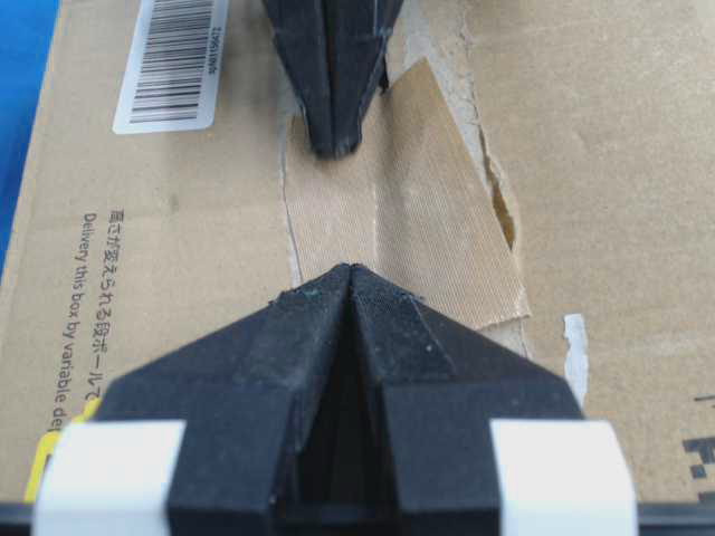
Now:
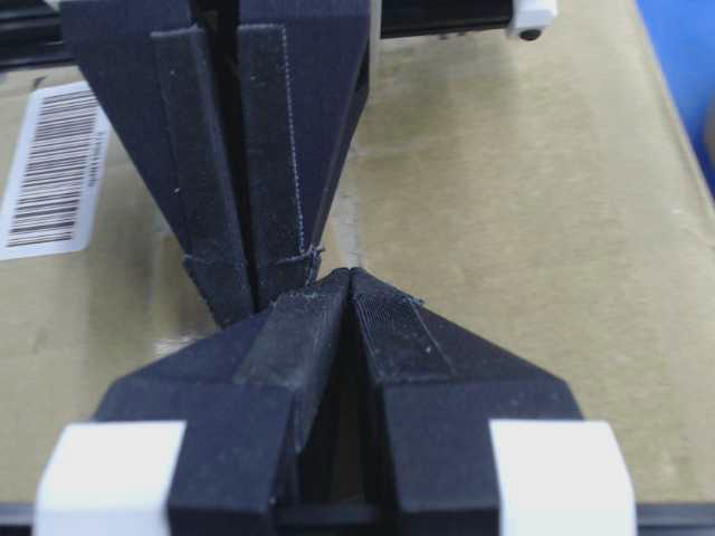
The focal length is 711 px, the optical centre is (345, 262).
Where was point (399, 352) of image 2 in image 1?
on the gripper
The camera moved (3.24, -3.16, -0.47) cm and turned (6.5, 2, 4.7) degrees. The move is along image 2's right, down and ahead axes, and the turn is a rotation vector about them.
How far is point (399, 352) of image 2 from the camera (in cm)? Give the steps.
Same point in image 1: it moves with the camera, so can't triangulate
Estimated depth ≈ 9.0 cm
